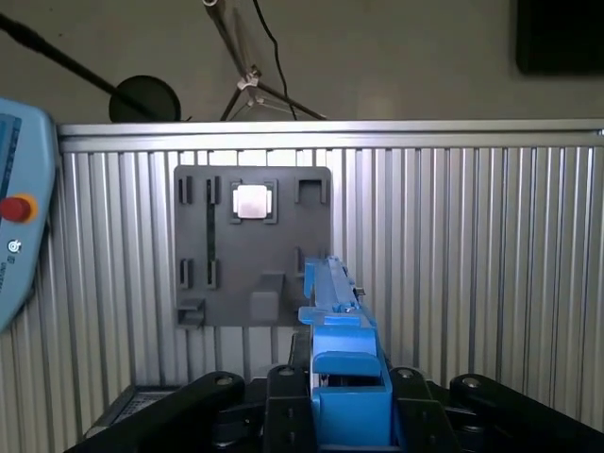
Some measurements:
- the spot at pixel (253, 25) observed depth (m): 1.290
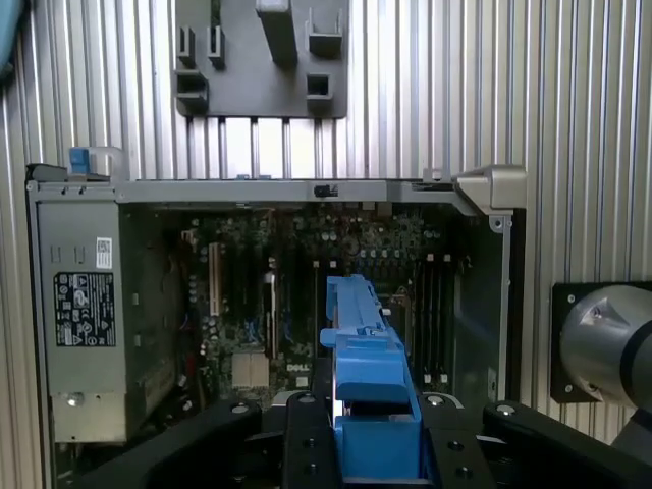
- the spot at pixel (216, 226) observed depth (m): 0.481
